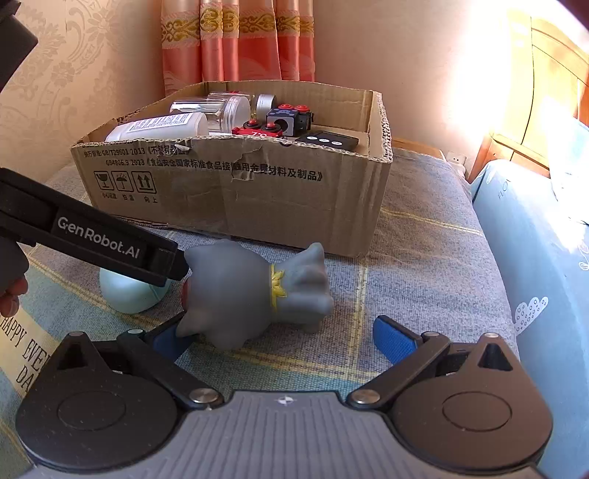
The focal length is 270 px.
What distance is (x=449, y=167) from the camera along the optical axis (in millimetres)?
319

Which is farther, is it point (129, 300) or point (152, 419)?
point (129, 300)

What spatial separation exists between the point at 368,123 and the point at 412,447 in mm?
379

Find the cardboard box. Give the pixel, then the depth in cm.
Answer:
(294, 206), 16.4 cm

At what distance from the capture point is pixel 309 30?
67.1 centimetres

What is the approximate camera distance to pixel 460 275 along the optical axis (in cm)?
18.2

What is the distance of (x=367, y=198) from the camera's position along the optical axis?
0.146 meters

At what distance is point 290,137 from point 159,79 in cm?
41.7

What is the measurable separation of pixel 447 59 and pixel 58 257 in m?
1.175

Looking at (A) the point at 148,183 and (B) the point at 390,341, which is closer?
(B) the point at 390,341

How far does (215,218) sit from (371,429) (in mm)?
168

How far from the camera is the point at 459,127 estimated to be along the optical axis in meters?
0.840

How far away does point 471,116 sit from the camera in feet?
2.594

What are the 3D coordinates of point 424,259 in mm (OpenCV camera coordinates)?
(108, 5, 193)

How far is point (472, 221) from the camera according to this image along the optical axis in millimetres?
233

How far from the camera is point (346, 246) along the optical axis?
176 mm

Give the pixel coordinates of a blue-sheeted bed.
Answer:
(533, 258)

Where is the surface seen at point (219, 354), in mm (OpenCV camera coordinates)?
(-36, 56, 141)

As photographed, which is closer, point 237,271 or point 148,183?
point 237,271
